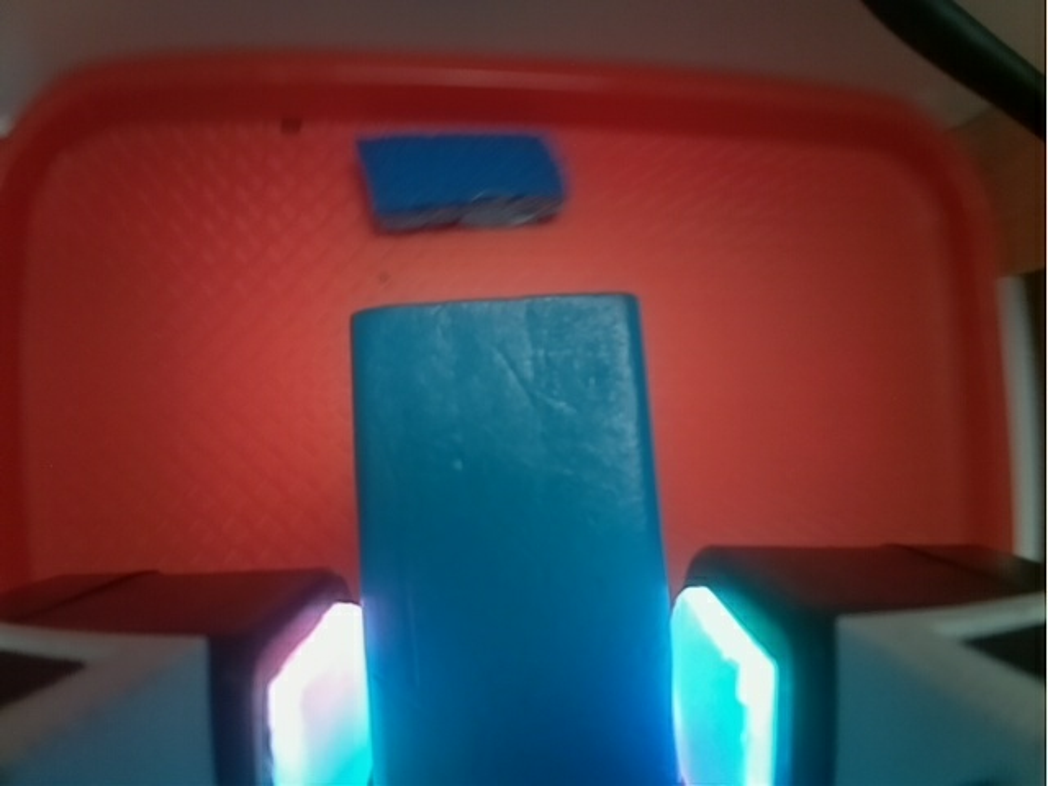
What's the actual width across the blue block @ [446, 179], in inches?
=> About 1.1 in.
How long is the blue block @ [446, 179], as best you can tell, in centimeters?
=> About 6.6 cm.
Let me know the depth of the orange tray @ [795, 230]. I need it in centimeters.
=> About 21.8 cm.
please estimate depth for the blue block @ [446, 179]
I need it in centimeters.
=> About 18.2 cm.
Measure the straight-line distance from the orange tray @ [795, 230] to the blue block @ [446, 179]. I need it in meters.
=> About 0.145 m.
